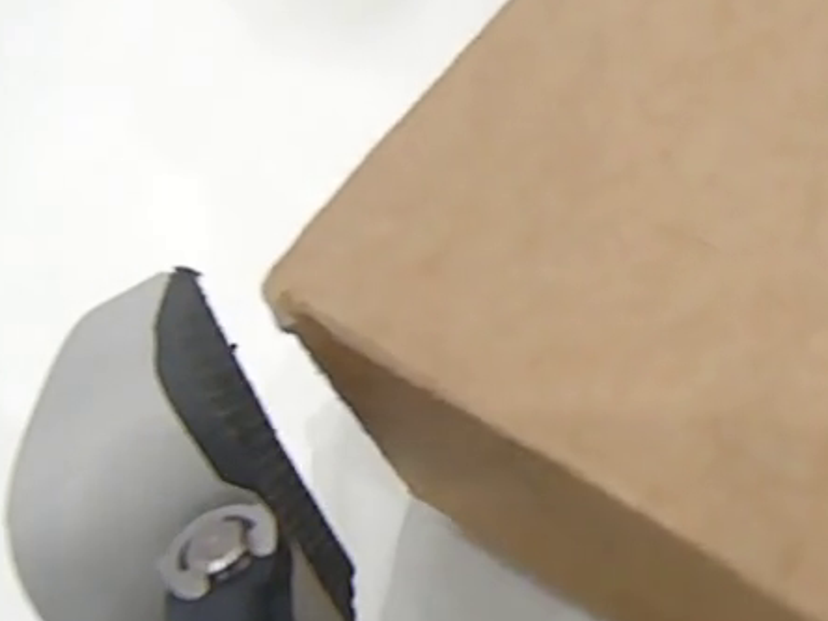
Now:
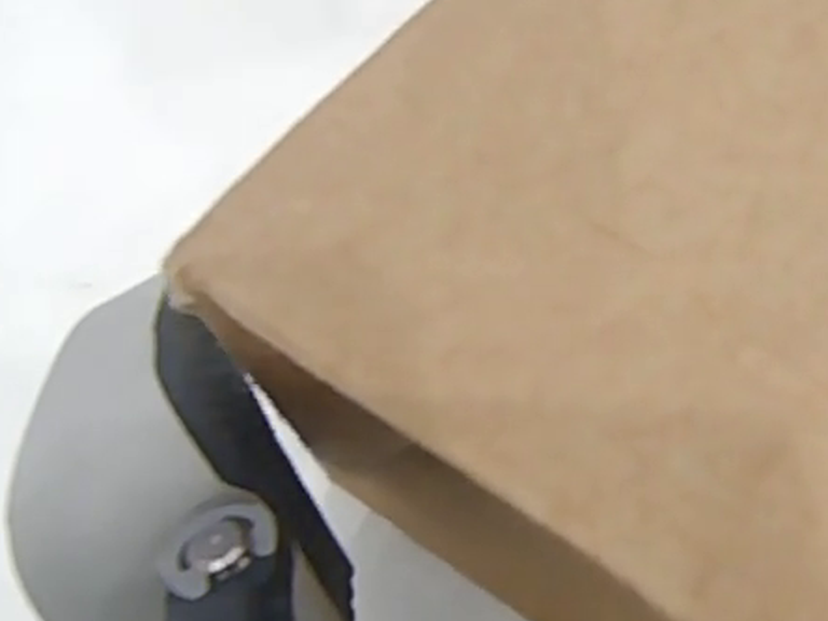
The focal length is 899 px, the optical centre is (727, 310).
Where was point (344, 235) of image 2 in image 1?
moved
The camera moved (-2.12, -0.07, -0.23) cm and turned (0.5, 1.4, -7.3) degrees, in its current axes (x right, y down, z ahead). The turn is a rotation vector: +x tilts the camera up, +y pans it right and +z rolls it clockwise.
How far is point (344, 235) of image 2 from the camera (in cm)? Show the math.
Match in image 1: it moved, so can't triangulate
Estimated depth ~ 9.4 cm
